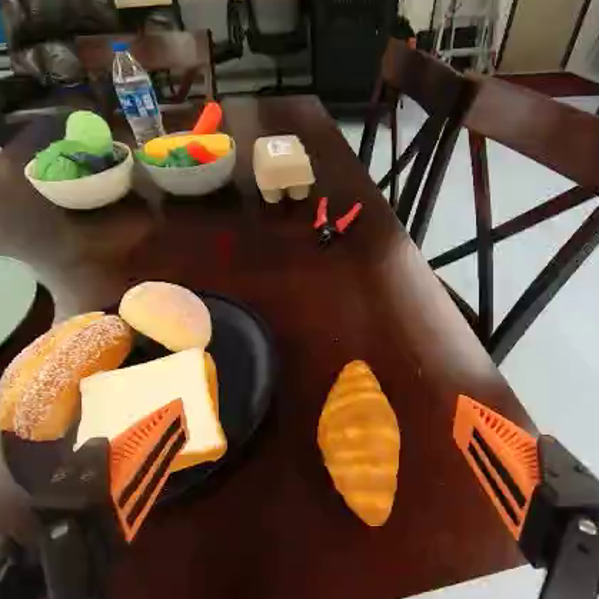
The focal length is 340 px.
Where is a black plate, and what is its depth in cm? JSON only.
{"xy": [258, 363], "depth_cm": 36.3}
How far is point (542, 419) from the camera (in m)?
1.114
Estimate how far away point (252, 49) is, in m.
2.808
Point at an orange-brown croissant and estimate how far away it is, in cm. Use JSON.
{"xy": [359, 442], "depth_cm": 26.9}
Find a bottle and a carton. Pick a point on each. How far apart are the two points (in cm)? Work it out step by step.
Bottle: pixel (136, 97), depth ≈ 61.4 cm
Carton: pixel (280, 166), depth ≈ 56.2 cm
Gap in the image plane ≈ 31.2 cm
Depth gap = 61.4 - 56.2 = 5.2 cm
Total distance = √(gap in the image plane² + depth gap²) = √(31.2² + 5.2²) = 31.6 cm
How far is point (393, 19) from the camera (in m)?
2.551
